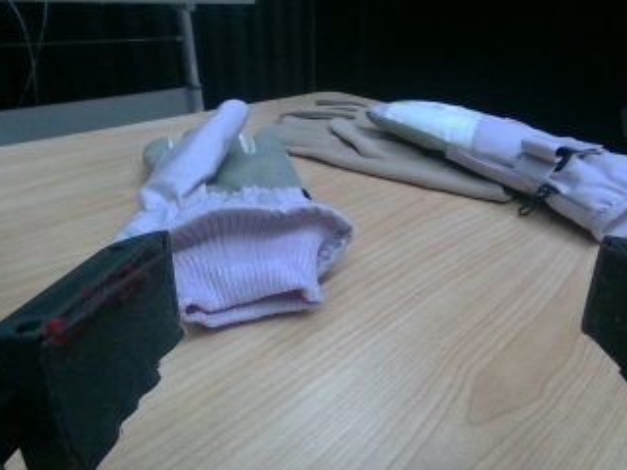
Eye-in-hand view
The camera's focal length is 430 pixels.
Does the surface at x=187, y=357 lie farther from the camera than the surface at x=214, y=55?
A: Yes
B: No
B

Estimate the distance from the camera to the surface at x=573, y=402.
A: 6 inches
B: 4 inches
A

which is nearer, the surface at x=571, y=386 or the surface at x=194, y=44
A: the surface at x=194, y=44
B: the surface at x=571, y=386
B

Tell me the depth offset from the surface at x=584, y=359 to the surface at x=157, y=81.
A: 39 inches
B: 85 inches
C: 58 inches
C

